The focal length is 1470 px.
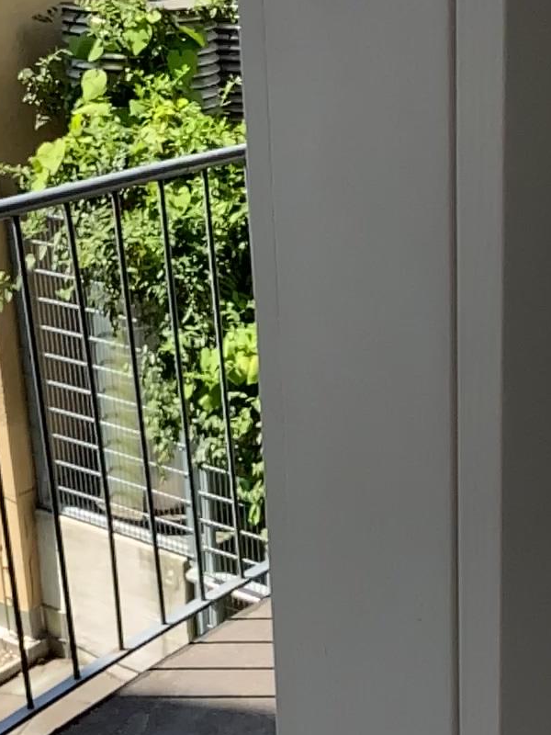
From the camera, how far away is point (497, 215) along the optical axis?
0.33m

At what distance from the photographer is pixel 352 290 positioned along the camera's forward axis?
0.37 m

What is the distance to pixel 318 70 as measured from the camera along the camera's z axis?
1.17 ft

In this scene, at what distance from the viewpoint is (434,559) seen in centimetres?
37

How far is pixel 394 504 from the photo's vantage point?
0.38 meters

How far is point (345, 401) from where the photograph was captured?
1.23ft
